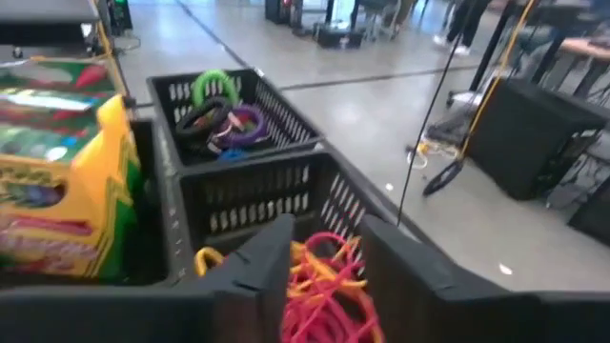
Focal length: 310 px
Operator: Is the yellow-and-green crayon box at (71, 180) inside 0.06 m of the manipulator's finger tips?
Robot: no
